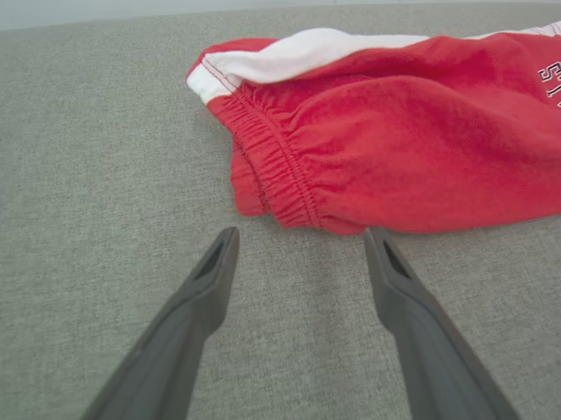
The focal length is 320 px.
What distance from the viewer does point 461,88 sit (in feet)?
0.546

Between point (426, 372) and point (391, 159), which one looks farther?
point (391, 159)

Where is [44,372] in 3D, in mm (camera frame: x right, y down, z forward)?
(-93, 64, 127)

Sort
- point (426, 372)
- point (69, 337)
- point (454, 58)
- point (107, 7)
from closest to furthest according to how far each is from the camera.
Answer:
point (426, 372)
point (69, 337)
point (454, 58)
point (107, 7)

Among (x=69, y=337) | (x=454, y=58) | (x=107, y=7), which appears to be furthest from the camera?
(x=107, y=7)

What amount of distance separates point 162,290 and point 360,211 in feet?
0.302

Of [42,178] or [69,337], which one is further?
[42,178]

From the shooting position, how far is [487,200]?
0.466 ft

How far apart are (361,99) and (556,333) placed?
13.8 cm

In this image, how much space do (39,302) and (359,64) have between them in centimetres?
17.8

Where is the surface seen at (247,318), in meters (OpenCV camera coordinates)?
(-0.014, 0.046, 0.135)

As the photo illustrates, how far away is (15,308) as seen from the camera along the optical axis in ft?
0.452

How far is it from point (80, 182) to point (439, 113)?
0.180 m

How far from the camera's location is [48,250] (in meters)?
0.150

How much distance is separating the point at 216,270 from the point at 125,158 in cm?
11.9

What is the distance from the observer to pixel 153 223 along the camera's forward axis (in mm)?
155

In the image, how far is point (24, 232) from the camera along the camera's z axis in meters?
0.154

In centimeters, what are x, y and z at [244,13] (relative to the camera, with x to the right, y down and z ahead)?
(-3.2, -17.3, 27.4)

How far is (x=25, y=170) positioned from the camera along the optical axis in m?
0.173

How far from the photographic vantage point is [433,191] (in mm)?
138

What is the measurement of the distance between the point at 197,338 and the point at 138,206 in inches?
4.07

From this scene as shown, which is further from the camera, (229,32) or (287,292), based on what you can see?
(229,32)

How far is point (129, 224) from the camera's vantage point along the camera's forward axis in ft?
0.510
